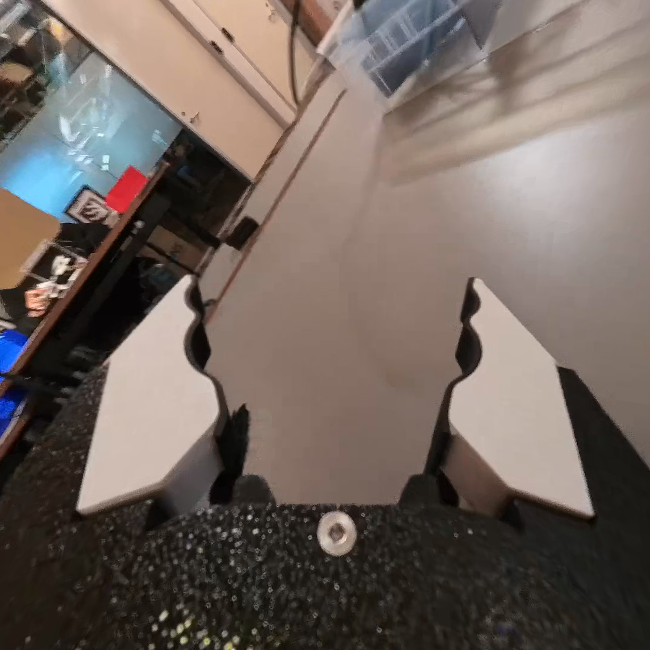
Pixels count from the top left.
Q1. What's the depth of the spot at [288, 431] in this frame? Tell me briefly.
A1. Roughly 242 millimetres.

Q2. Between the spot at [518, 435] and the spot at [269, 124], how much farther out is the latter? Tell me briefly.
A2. Close to 4077 millimetres.

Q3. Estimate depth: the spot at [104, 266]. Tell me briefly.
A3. Close to 1513 millimetres.

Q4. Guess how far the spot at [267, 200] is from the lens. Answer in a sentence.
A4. The camera is 570 millimetres from the spot at [267, 200].

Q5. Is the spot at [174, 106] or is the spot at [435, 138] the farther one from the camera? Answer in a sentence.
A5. The spot at [174, 106] is the farther one.

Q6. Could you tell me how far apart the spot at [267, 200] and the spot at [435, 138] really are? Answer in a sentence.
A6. It comes to 351 millimetres.

